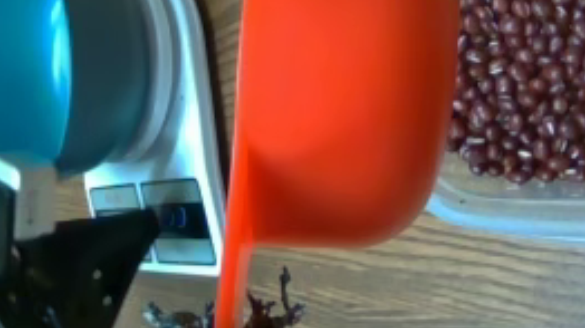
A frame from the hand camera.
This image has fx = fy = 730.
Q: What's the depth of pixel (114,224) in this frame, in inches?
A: 17.5
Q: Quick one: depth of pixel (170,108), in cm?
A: 44.9
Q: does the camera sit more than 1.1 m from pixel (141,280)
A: No
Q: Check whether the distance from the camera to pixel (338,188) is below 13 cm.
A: Yes
